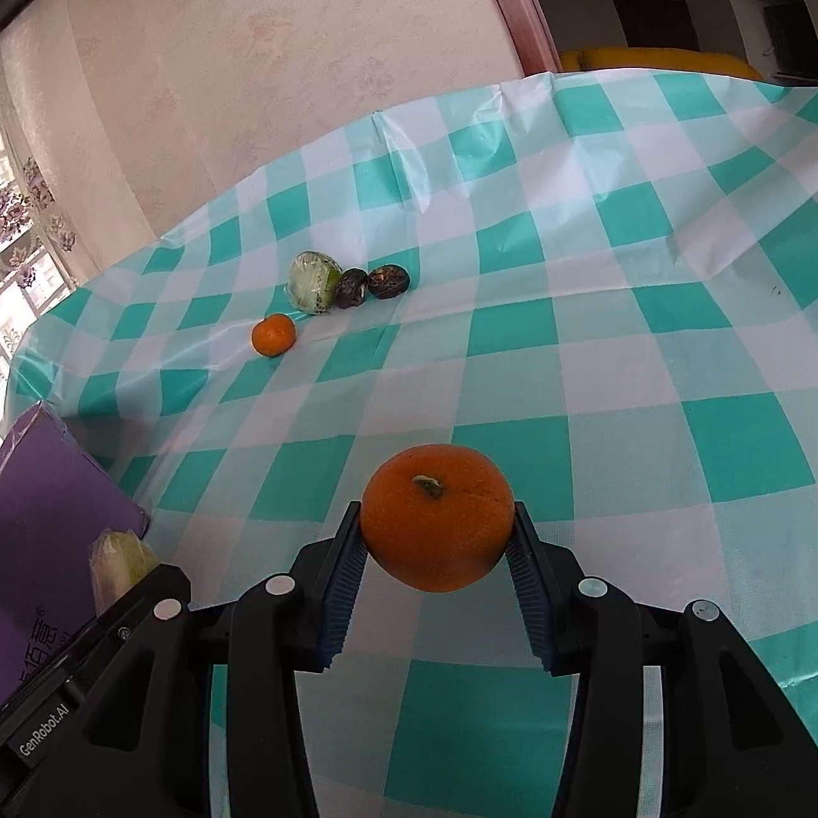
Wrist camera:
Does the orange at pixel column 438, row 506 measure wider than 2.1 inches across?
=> No.
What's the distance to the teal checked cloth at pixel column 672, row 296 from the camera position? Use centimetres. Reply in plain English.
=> The range from the camera to the teal checked cloth at pixel column 672, row 296 is 21.2 centimetres.
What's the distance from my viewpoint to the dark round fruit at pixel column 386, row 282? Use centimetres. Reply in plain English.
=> The camera is separated from the dark round fruit at pixel column 386, row 282 by 32.1 centimetres.
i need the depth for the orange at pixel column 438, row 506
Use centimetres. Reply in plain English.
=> From where the picture was taken, the orange at pixel column 438, row 506 is about 9.6 centimetres away.
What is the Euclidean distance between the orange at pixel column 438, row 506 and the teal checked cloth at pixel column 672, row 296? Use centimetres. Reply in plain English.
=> Straight-line distance, the orange at pixel column 438, row 506 to the teal checked cloth at pixel column 672, row 296: 21.8 centimetres.
